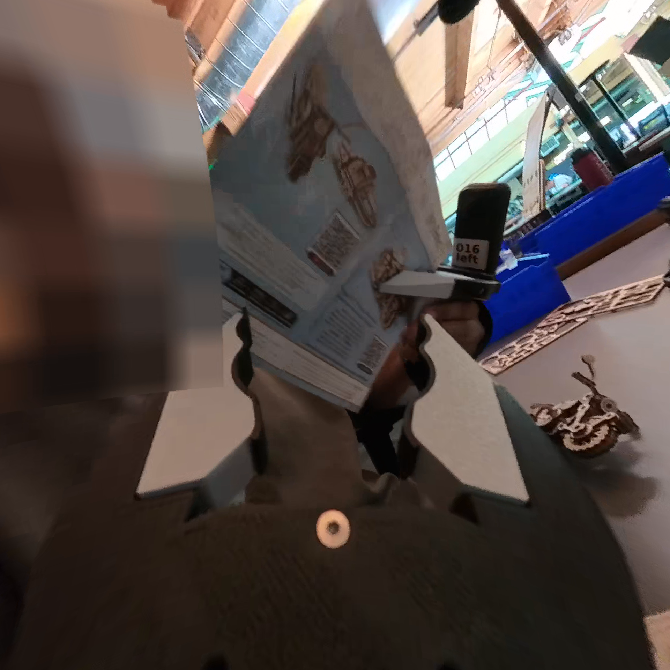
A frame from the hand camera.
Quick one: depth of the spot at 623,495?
19.9 cm.
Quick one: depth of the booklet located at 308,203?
14.8 cm.
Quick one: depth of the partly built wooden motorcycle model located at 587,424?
22.5 cm.
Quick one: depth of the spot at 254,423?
7.4 cm.
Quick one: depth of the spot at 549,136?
452.5 cm.
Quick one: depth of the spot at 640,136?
351.8 cm.
